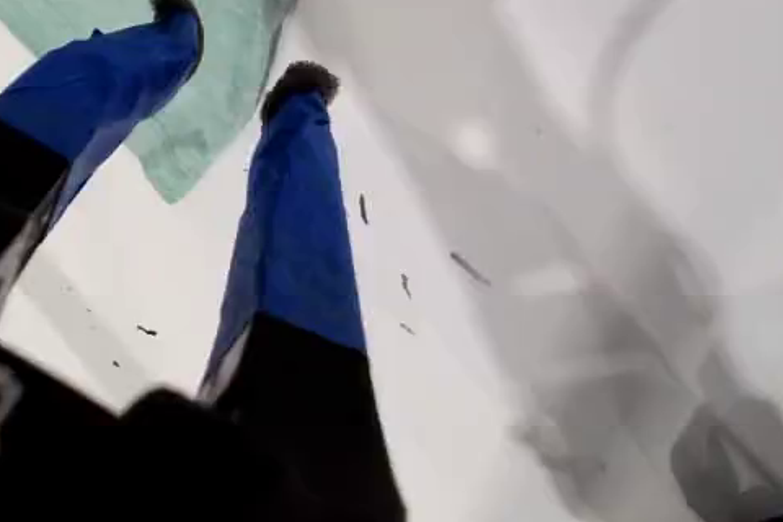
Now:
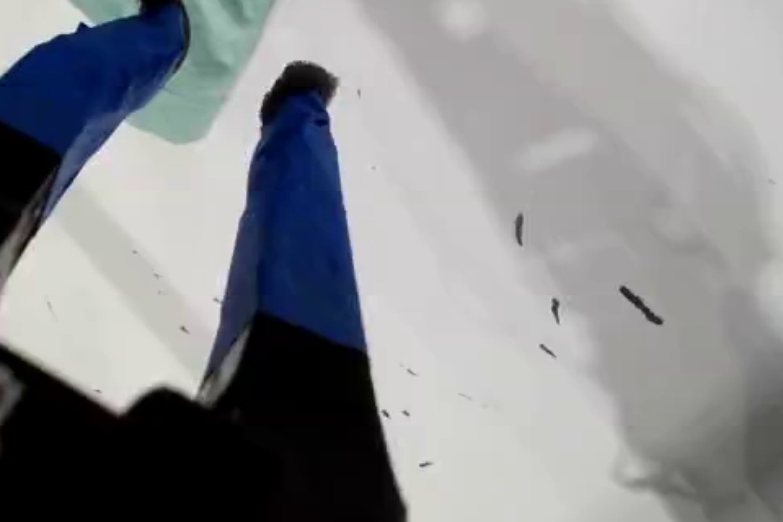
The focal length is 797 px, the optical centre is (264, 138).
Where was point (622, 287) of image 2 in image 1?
[453, 255]
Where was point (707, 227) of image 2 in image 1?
[504, 185]
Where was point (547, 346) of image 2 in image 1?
[407, 326]
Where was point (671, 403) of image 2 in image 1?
[516, 370]
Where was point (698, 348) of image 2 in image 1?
[525, 306]
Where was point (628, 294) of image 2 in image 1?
[460, 261]
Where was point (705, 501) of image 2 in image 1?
[569, 476]
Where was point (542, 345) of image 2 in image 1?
[403, 325]
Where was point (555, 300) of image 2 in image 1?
[405, 278]
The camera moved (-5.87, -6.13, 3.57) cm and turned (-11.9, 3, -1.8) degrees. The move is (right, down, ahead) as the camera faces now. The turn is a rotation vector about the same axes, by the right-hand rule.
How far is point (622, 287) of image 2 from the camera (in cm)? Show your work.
Match in image 1: (453, 255)
Lens distortion: small
Without the rotation = (453, 255) rotated by (11.9, -3, 1.8) degrees = (407, 93)
Shift in x = 407 − 622 = -215 px
Pixels from centre = 407 − 264 = 143 px
Depth = (focal length × move right − pixels from centre × move ahead) ÷ shift = (797 × (-5.87) − 143 × 3.57) ÷ (-215) = (-4678.39 − 510.51) ÷ (-215) = -5188.9 ÷ (-215) = 24.1 cm
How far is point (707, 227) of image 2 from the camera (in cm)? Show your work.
Match in image 1: (504, 185)
Lens distortion: small
Without the rotation = (504, 185) rotated by (11.9, -3, 1.8) degrees = (462, 26)
Shift in x = 462 − 707 = -245 px
Pixels from centre = 462 − 264 = 198 px
Depth = (focal length × move right − pixels from centre × move ahead) ÷ shift = (797 × (-5.87) − 198 × 3.57) ÷ (-245) = (-4678.39 − 706.86) ÷ (-245) = -5385.25 ÷ (-245) = 22.0 cm
